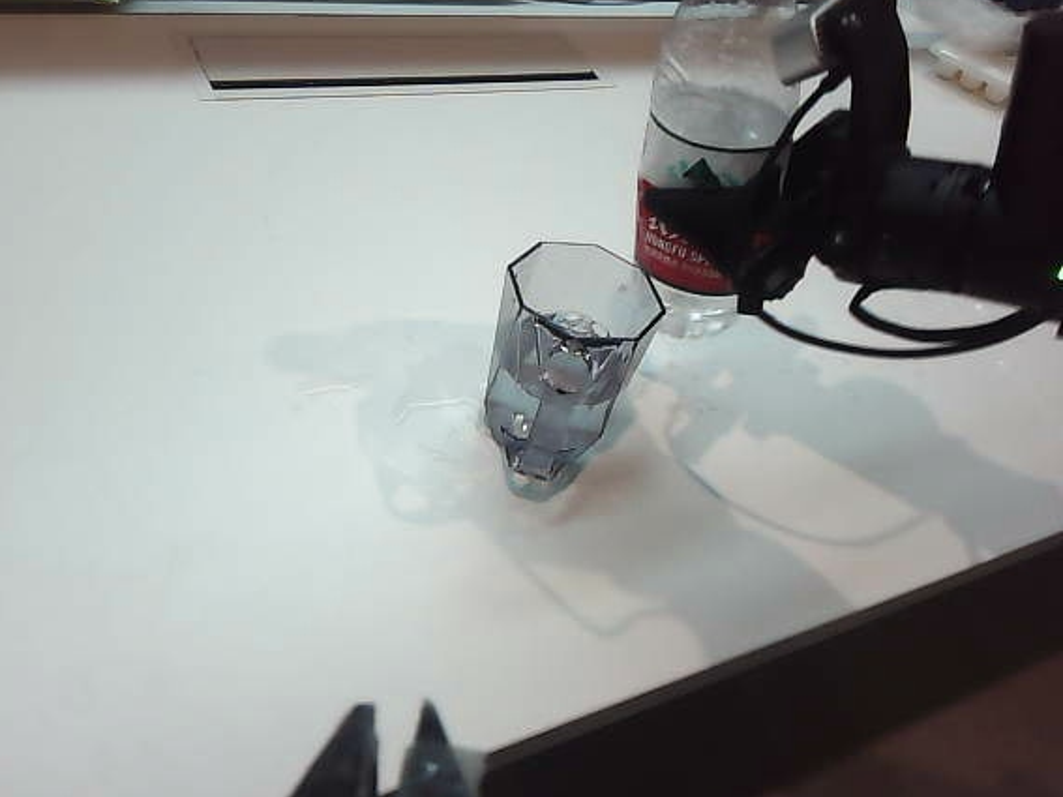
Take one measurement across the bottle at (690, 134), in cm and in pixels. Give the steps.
Physical size ≈ 5.9 cm
Opposite edges: (647, 128), (770, 147)
Size in pixels = √((770 - 647)² + (147 - 128)²) = 124 px
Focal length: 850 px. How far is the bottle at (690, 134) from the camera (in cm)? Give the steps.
Distance = focal length · physical size / size in pixels = 850 · 5.9 / 124 = 40.4 cm
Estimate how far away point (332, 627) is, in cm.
38.7
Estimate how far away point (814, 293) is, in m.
0.65
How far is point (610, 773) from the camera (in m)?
0.39
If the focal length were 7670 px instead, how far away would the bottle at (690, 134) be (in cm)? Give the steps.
Distance = focal length · physical size / size in pixels = 7670 · 5.9 / 124 = 364.9 cm
